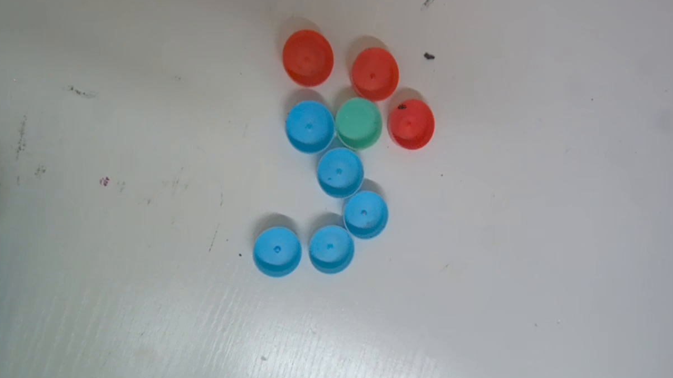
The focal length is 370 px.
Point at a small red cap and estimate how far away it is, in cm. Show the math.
Position in the image: (309, 53)
Opposite edges: (282, 58), (333, 58)
Size in pixels = 333 - 282 = 51 px
True size: about 2.6 cm
Depth = focal length * true size / size in pixels = 370 * 2.6 / 51 = 18.9 cm
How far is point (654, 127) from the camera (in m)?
0.257
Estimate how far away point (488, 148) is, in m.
0.230
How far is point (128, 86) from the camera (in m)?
0.182
